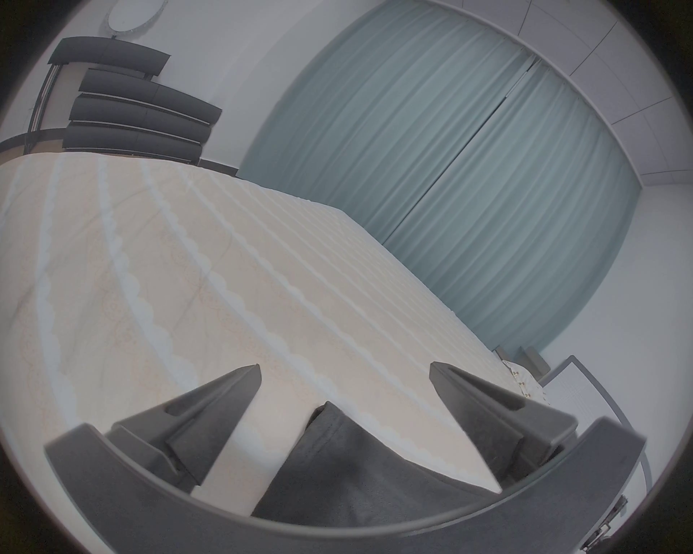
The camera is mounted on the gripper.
Taking depth into account, the point at (228,153) and the point at (229,357) are 6.9 ft apart.
Of the point at (450,119) and the point at (373,409), nearest the camera position is the point at (373,409).
The distance between the lens and the point at (296,130) is 4.4 ft.
Measured from the camera, the closer of the point at (229,357) and the point at (464,303) is the point at (229,357).
Relative to the camera, the point at (228,153) sits at a depth of 4.7 ft.
The camera is separated from the point at (362,158) by 4.1 ft.
